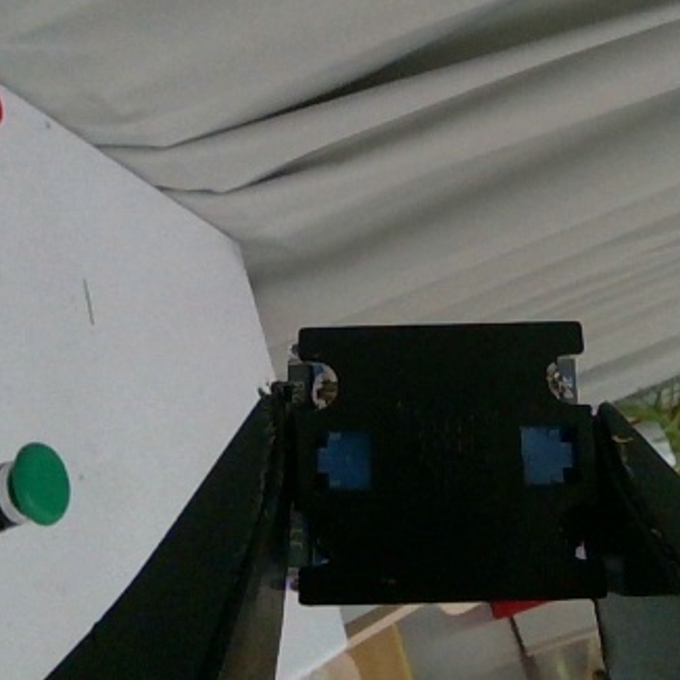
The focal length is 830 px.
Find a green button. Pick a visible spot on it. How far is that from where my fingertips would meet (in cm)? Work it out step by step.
Where the fingertips would meet: at (425, 400), depth ≈ 10.2 cm
Green button: at (38, 482), depth ≈ 38.4 cm
Forward = object depth - fingertip depth = 38.4 - 10.2 = 28.2 cm
Right of the fingertips ≈ -15.4 cm
Down from the fingertips ≈ 9.8 cm
Straight-line distance = √(forward² + right² + down²) = √(28.2² + (-15.4)² + 9.8²) = 33.6 cm
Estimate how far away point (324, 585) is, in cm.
8.5
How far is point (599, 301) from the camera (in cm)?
141.7
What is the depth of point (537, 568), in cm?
8.6
